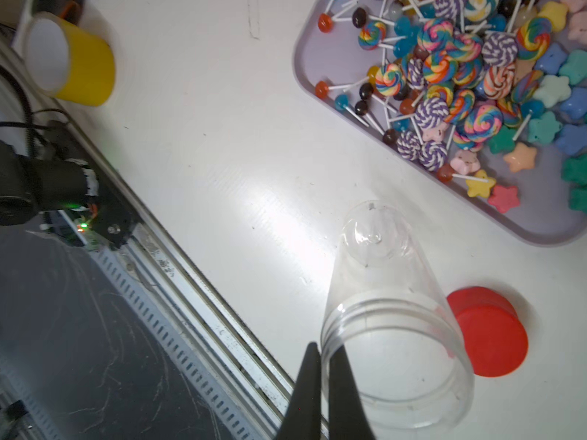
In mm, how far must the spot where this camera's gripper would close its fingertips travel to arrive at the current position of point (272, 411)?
305

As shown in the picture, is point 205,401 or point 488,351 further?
point 205,401

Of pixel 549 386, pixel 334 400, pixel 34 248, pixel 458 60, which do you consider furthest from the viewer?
pixel 34 248

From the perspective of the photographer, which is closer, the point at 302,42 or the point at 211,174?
the point at 302,42

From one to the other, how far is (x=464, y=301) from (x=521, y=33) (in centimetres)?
21.2

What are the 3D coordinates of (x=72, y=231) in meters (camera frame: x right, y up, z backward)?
(-0.328, -0.015, -0.407)

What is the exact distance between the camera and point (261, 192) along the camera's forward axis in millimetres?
302

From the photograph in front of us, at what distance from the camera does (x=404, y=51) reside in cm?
21.0

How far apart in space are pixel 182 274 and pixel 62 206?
168 mm

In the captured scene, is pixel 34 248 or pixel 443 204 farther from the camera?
pixel 34 248

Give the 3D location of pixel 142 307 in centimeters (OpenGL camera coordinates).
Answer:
(-22.2, -12.1, -39.6)

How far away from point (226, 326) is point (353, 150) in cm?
26.9

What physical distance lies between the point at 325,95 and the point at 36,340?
0.66 metres

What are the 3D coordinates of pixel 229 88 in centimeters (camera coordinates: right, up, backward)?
(-7.4, 14.6, -30.0)

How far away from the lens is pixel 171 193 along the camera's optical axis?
0.35 m

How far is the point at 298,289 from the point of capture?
29.8 cm

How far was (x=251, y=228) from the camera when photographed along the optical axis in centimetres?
31.3

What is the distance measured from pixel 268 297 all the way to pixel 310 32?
283mm

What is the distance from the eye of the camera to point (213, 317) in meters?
0.35

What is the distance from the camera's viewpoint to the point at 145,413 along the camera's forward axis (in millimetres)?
423

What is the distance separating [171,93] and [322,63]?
20.3 centimetres

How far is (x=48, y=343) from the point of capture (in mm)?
503

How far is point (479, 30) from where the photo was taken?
18.3 centimetres

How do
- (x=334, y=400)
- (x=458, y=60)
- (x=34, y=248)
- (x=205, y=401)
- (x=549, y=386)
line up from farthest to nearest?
1. (x=34, y=248)
2. (x=205, y=401)
3. (x=549, y=386)
4. (x=458, y=60)
5. (x=334, y=400)

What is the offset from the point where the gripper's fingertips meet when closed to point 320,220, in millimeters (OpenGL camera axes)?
(22, 49, -182)

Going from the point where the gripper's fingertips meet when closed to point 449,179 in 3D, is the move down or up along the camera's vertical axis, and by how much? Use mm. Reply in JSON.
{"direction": "up", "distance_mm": 84}

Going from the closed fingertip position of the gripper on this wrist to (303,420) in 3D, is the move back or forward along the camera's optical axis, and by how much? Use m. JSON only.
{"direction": "back", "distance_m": 0.034}
